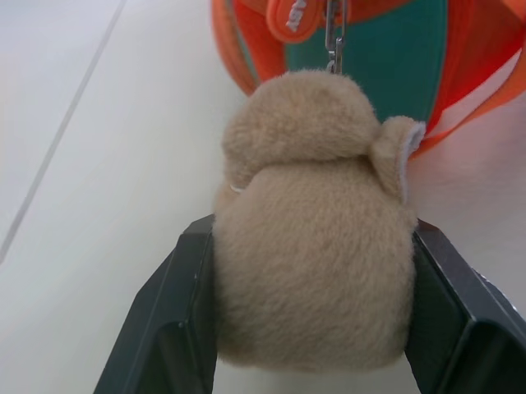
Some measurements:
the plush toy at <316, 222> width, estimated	5 cm.
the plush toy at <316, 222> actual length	7 cm.
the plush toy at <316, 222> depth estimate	7 cm.
